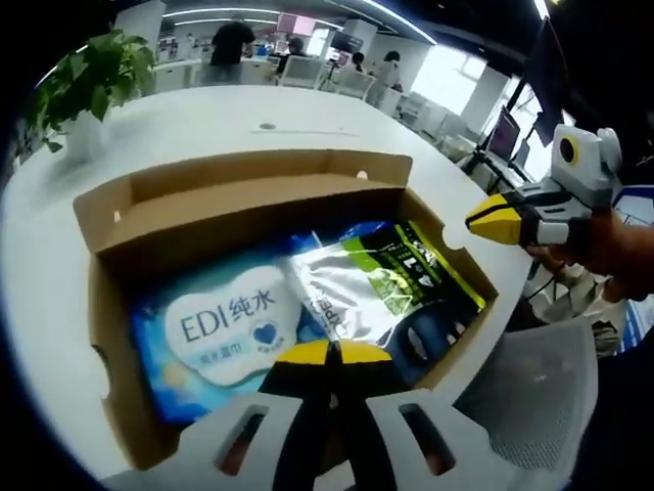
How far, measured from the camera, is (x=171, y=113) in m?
0.399

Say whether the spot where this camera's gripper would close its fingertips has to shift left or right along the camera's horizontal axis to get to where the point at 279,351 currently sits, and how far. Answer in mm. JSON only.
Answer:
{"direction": "left", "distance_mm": 36}

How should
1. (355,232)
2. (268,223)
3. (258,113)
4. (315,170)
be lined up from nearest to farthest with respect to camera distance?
(268,223), (355,232), (315,170), (258,113)

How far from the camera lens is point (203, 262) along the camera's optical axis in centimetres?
14.4

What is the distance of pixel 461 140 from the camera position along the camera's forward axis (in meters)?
1.979

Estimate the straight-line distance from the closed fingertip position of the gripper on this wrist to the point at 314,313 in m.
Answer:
0.015

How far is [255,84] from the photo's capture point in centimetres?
213.1

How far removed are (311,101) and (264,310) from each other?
818 millimetres

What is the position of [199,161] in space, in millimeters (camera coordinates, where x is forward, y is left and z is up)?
(217, 169, 103)

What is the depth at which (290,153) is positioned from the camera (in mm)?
289

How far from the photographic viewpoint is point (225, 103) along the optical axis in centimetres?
50.2

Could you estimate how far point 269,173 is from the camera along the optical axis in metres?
0.282

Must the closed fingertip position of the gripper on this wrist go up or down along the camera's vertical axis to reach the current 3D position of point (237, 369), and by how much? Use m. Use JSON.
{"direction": "down", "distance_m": 0.035}

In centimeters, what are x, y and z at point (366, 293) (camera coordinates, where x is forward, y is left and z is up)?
(15.0, -2.2, -3.5)

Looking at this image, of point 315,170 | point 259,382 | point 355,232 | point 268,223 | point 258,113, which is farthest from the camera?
point 258,113

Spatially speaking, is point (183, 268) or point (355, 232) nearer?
point (183, 268)

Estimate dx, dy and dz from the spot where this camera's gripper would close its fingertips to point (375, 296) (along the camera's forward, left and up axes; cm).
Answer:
(2.5, -3.1, 1.3)

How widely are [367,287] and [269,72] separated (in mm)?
3124

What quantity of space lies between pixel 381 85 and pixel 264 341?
4020 mm

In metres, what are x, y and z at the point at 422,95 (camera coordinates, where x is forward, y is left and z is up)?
(3.772, -1.996, 3.380)

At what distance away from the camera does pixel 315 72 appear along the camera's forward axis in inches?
76.79

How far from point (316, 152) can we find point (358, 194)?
160mm

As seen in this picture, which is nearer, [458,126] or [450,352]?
[450,352]

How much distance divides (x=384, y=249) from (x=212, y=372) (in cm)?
16.9

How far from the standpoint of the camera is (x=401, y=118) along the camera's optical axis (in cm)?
401.4

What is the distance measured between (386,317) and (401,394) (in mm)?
85

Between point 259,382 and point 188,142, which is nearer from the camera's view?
point 259,382
